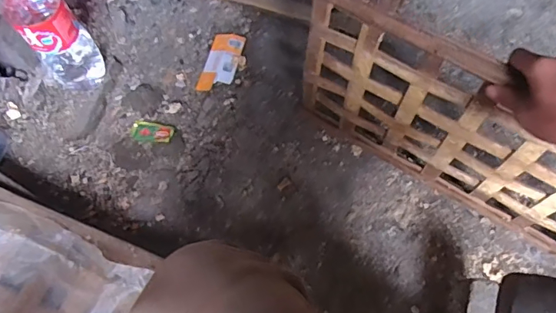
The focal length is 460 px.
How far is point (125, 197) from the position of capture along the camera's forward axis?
787 mm

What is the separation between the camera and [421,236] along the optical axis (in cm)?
75.6

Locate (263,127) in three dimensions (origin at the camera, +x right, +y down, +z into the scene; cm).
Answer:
(-2.6, -5.3, 84.3)

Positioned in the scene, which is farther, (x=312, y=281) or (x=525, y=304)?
(x=312, y=281)

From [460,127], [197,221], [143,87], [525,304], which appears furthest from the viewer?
[143,87]

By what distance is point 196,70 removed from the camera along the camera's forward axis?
2.989 ft

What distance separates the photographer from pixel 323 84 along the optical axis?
71.8 centimetres

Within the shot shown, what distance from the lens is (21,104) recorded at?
0.872m

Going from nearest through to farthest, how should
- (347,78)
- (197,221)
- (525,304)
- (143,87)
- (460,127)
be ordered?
1. (525,304)
2. (460,127)
3. (347,78)
4. (197,221)
5. (143,87)

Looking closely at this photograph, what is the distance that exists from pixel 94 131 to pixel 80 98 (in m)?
0.077

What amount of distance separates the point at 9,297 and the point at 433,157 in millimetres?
657

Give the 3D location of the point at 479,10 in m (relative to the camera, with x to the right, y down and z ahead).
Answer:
(0.406, -0.295, 0.926)

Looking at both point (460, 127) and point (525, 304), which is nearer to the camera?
point (525, 304)

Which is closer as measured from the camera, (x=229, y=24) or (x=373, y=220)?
(x=373, y=220)

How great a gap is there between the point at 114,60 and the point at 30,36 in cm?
20.6

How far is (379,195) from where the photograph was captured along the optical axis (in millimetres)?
799

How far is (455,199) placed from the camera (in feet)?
2.545

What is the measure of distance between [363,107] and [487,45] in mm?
371

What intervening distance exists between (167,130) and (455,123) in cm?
49.1

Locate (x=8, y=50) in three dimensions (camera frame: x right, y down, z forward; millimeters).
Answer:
(-484, -191, 825)

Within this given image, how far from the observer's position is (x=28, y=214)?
2.260 feet

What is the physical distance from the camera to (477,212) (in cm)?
77.3

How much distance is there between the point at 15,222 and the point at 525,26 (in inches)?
38.43
